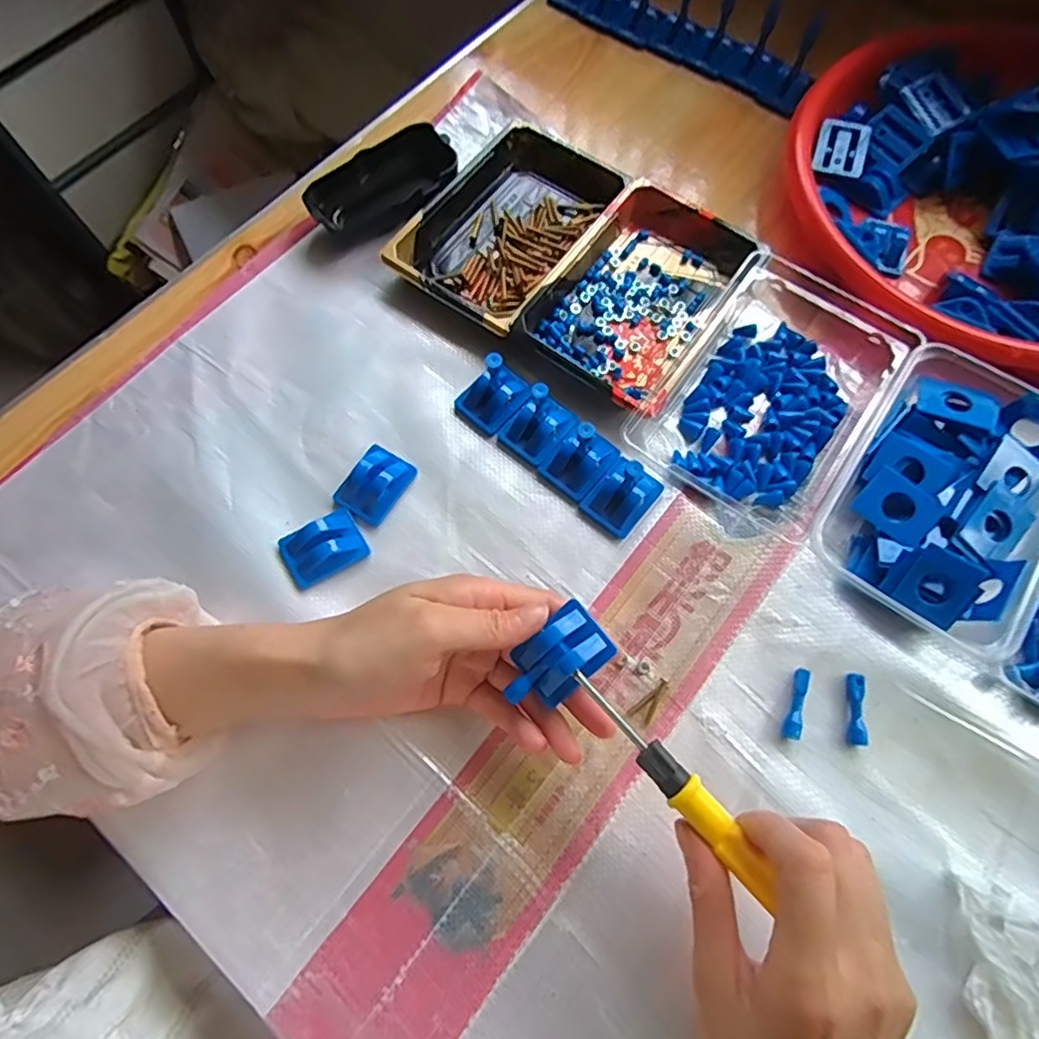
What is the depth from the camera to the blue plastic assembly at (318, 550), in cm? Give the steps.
Opposite edges: (285, 569), (359, 529)
True span across the line of sight ≈ 4.9 cm
Span in pixels = sqrt((359 - 285)^2 + (569 - 529)^2) = 84 px
Focal length ≈ 610 px
Depth = focal length * true span / span in pixels = 610 * 4.9 / 84 = 35.6 cm
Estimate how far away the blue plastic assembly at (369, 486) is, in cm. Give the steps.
Opposite edges: (399, 456), (353, 517)
True span across the line of sight ≈ 4.6 cm
Span in pixels = sqrt((399 - 353)^2 + (517 - 456)^2) = 76 px
Depth = focal length * true span / span in pixels = 610 * 4.6 / 76 = 36.9 cm
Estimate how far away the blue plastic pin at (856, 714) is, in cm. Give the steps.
Opposite edges: (856, 673), (856, 747)
True span across the line of sight ≈ 4.0 cm
Span in pixels = 747 - 673 = 74 px
Depth = focal length * true span / span in pixels = 610 * 4.0 / 74 = 33.0 cm
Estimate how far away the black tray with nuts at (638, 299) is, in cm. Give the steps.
Opposite edges: (697, 209), (584, 380)
True span across the line of sight ≈ 13.7 cm
Span in pixels = sqrt((697 - 584)^2 + (380 - 209)^2) = 205 px
Depth = focal length * true span / span in pixels = 610 * 13.7 / 205 = 40.8 cm
